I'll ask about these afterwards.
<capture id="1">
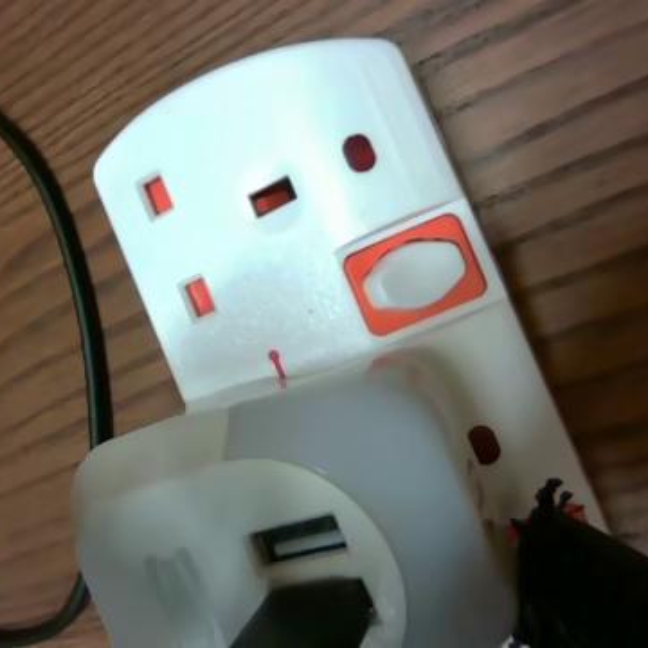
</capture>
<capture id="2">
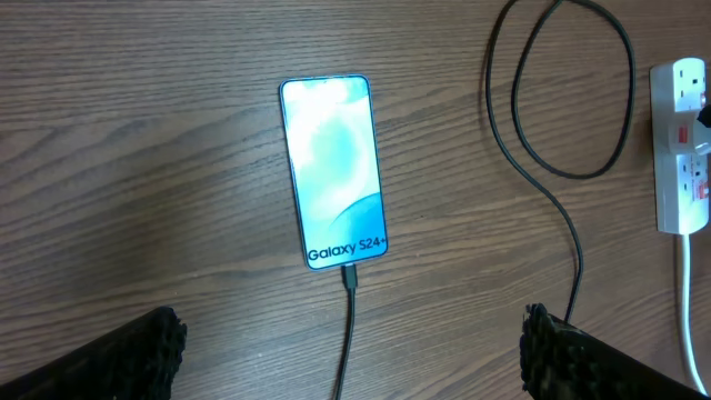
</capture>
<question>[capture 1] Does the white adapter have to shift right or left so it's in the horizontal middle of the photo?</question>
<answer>right</answer>
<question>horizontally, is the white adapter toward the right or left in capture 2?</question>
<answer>right</answer>
